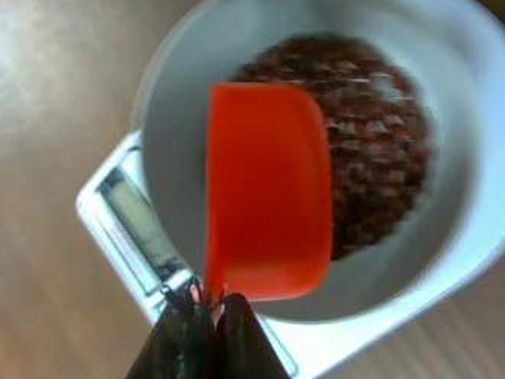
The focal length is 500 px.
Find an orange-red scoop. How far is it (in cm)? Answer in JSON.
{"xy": [269, 175], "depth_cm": 11.1}
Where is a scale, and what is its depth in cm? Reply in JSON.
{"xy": [314, 344], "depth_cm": 23.1}
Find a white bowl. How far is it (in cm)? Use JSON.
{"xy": [286, 2], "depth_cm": 18.7}
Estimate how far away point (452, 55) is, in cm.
14.9
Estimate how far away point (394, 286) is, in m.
0.16
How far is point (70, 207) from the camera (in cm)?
31.9
